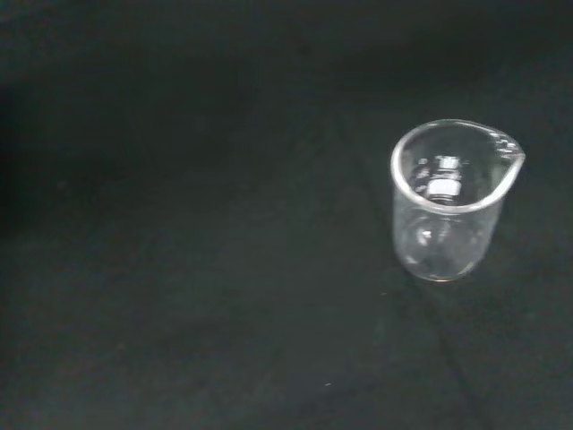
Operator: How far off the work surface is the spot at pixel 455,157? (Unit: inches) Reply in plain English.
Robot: It's 2.1 inches up.
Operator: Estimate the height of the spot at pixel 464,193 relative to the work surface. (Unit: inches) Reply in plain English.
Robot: It's 1.3 inches up.
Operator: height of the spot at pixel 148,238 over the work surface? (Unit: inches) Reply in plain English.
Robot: It's 0.0 inches up.
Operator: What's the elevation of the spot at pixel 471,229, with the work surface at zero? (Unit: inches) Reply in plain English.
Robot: It's 2.1 inches up.
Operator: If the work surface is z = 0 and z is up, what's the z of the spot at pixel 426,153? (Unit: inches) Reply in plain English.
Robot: Its height is 2.3 inches.
